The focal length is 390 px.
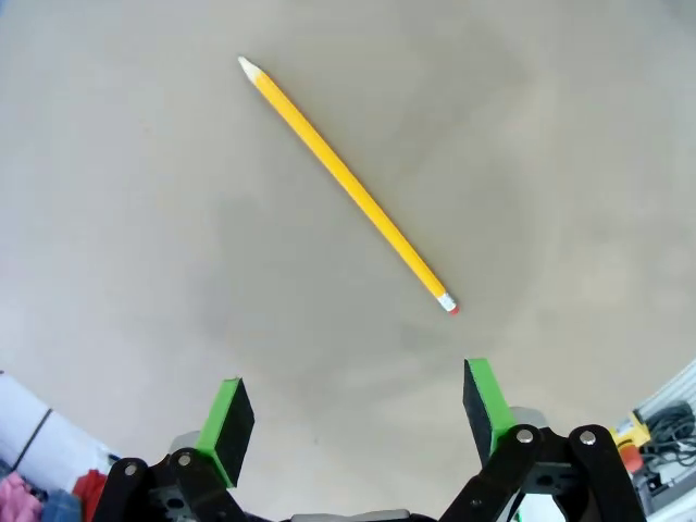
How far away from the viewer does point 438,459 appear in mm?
336

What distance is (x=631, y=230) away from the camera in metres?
0.196

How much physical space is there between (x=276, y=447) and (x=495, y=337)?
23.0 cm

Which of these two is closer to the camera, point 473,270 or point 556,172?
point 556,172

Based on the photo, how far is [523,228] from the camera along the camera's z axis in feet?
0.674

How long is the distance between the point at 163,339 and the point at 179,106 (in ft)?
0.589

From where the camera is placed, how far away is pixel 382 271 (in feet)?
0.751

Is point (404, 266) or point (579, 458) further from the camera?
point (404, 266)

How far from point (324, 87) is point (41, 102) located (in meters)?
0.190

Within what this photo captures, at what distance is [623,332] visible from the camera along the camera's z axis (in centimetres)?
23.7

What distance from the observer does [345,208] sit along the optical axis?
0.210m

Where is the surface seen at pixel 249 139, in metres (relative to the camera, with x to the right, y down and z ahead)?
(-0.052, -0.068, 0.194)

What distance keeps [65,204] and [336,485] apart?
369 millimetres

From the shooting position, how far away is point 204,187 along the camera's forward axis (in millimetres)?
210

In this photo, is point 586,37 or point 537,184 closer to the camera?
point 586,37

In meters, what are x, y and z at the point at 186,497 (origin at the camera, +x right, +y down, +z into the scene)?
(-0.039, 0.055, 0.079)

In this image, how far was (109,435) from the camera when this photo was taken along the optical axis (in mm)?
397
